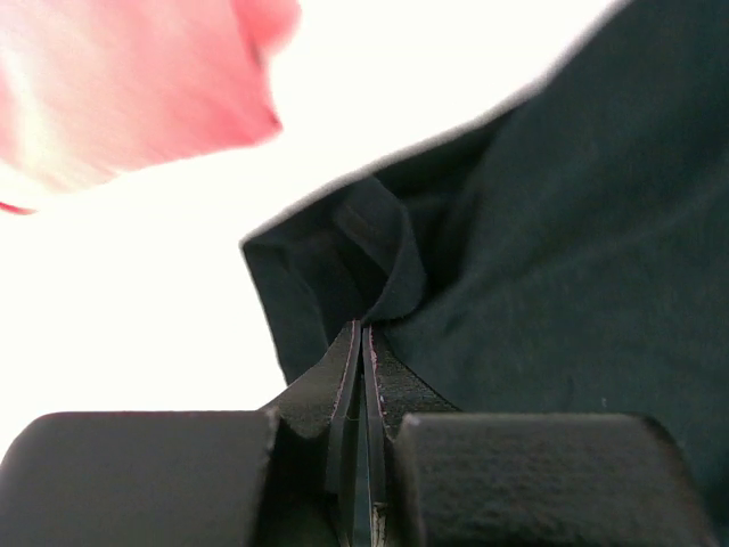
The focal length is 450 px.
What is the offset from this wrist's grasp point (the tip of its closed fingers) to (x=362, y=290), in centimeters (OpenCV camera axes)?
(0.0, -1.3, 7.0)

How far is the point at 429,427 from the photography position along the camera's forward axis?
0.108 ft

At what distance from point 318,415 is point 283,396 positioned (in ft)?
0.048

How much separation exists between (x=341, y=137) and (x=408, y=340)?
10.2cm

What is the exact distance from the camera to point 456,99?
18.7cm

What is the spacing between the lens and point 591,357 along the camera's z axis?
0.689 ft

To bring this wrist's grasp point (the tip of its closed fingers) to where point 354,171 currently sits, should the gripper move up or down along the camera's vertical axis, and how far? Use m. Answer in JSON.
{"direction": "up", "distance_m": 0.067}

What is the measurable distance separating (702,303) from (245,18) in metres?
0.221

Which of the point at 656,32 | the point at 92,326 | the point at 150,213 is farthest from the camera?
the point at 92,326

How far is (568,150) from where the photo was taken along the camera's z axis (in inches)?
7.03

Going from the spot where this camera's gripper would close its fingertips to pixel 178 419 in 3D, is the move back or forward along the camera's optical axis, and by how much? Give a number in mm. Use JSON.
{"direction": "back", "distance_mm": 116}

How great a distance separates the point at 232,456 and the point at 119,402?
302 mm

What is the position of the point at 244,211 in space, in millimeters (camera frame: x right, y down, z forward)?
(-61, -35, 223)

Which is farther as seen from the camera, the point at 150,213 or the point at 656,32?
the point at 150,213

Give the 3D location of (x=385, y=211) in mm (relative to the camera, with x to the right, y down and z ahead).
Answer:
(9, -31, 200)

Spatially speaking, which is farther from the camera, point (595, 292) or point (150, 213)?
point (150, 213)

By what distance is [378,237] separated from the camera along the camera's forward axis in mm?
206

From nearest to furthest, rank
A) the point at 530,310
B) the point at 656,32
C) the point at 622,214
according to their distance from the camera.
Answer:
the point at 656,32 → the point at 622,214 → the point at 530,310

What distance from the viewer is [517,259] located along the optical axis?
0.197m

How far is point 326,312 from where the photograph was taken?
225 mm

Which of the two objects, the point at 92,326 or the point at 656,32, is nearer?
the point at 656,32

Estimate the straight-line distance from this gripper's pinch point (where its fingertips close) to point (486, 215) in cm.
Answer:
8.4

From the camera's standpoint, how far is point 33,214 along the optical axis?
252 millimetres

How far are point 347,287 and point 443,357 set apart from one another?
0.058m

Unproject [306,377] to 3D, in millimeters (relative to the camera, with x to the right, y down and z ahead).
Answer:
(-13, 21, 96)

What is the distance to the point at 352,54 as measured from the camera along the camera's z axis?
0.623 ft

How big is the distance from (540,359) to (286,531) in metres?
0.198
